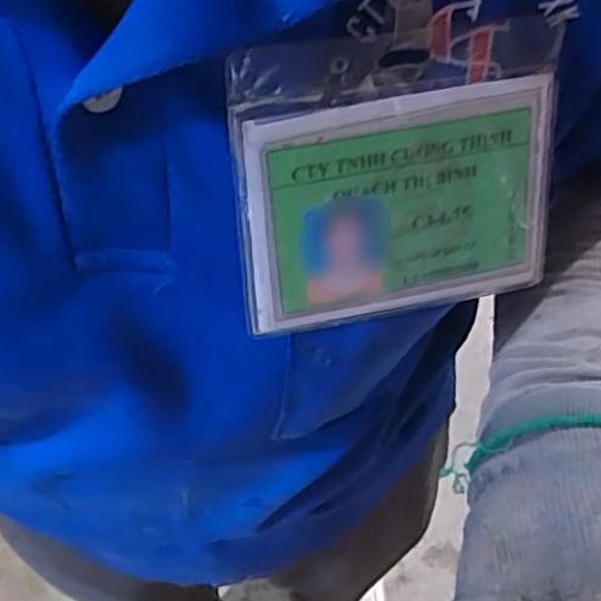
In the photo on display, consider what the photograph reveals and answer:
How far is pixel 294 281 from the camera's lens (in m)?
0.23

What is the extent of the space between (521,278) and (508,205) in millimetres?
28

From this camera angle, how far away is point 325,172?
0.22 meters

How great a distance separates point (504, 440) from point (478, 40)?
12.5cm

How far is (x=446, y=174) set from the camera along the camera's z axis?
0.23 metres

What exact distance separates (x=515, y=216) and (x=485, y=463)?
8.0cm

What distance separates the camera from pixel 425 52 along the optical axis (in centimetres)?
21.5

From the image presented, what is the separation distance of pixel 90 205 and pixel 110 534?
205 mm

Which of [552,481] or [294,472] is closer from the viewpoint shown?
[552,481]

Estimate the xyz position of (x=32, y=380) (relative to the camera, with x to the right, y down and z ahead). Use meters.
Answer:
(-0.086, 0.026, 0.244)

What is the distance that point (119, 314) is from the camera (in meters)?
0.24

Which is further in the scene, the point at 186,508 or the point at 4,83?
the point at 186,508

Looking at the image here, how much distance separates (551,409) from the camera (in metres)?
0.25

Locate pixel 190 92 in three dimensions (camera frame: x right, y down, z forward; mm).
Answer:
(-29, -55, 203)

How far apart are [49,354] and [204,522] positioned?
0.14 m

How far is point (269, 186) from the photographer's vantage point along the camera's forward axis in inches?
8.49

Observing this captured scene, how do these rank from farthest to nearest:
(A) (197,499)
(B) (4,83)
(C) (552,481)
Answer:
1. (A) (197,499)
2. (C) (552,481)
3. (B) (4,83)

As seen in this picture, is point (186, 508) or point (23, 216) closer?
point (23, 216)

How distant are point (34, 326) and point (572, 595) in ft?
0.57

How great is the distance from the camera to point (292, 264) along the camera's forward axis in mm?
228

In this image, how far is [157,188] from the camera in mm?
218

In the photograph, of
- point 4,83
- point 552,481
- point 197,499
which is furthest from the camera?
point 197,499

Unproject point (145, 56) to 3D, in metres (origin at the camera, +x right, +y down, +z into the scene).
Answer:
(-0.039, -0.061, 0.192)
